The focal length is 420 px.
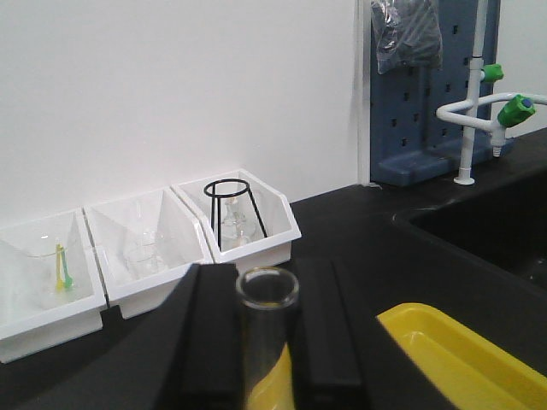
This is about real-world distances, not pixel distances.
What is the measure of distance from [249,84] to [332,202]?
0.321 m

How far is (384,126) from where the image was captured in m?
0.993

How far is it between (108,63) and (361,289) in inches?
21.58

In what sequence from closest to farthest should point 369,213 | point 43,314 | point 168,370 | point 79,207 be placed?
point 168,370 < point 43,314 < point 79,207 < point 369,213

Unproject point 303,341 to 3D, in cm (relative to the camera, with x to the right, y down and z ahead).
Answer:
(0.8, 3.2, 8.8)

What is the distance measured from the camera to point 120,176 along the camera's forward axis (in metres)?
0.770

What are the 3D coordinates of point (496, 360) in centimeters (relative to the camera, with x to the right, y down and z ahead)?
(25.4, 19.2, 46.8)

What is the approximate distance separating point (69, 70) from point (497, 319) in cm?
73.0

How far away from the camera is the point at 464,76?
1068 millimetres

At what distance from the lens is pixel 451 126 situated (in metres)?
1.100

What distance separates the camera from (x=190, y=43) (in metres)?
0.759

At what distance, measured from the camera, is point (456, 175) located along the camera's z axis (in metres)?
1.023

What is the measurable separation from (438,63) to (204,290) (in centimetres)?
96.3

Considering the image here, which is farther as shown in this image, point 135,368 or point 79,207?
point 79,207

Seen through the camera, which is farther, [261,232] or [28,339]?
[261,232]

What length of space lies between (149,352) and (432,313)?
1.763ft

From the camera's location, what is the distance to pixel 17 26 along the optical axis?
24.95 inches

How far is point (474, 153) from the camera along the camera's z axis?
1047 millimetres

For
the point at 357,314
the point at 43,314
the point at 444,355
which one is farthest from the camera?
the point at 43,314

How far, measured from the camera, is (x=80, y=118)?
710mm

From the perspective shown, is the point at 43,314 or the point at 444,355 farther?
the point at 43,314

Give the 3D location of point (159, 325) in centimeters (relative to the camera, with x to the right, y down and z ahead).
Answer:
(-2.1, 2.8, 8.5)

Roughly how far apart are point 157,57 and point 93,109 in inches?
5.58
